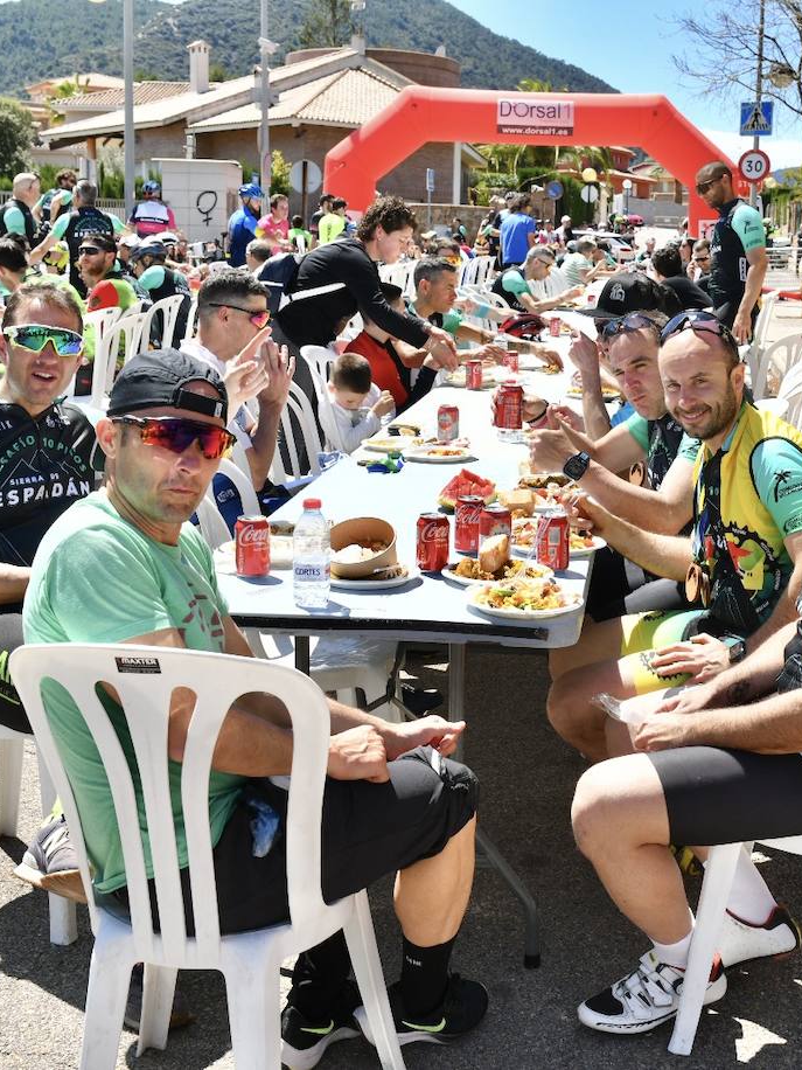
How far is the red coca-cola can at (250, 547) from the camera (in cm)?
350.2
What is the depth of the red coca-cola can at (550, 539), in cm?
373.0
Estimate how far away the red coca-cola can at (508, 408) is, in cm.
599.6
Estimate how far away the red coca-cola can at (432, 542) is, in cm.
365.6
